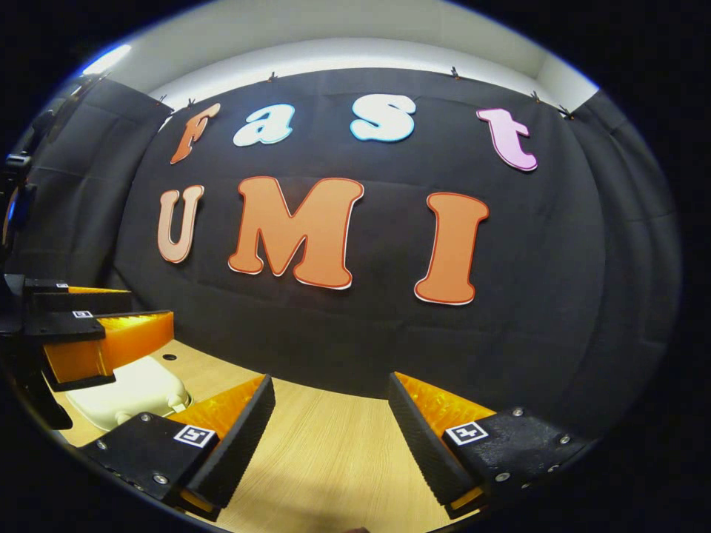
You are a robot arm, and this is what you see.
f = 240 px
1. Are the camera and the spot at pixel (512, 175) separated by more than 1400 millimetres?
Nope
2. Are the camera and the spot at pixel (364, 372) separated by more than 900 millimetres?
Nope
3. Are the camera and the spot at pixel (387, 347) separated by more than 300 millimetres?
Yep
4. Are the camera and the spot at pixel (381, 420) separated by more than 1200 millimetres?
Nope
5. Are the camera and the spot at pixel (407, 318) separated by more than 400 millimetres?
Yep
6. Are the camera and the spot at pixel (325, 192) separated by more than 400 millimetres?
Yep
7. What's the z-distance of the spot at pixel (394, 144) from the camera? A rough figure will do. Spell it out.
Six hundred nine millimetres
